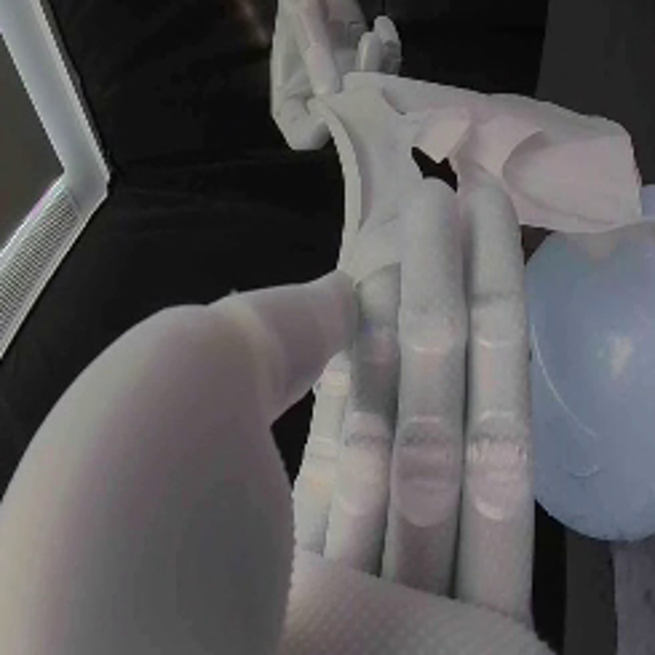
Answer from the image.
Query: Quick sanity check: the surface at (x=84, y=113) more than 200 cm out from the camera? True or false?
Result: false
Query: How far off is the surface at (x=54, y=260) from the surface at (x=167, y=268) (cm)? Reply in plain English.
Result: Straight-line distance, the surface at (x=167, y=268) to the surface at (x=54, y=260): 62 cm.
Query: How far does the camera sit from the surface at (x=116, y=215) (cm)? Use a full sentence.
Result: From the look of it, the surface at (x=116, y=215) is 137 cm from the camera.
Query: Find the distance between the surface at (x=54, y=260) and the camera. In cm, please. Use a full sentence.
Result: The surface at (x=54, y=260) sits 125 cm from the camera.
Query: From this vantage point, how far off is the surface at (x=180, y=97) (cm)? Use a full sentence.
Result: The surface at (x=180, y=97) appears at a camera distance of 122 cm.
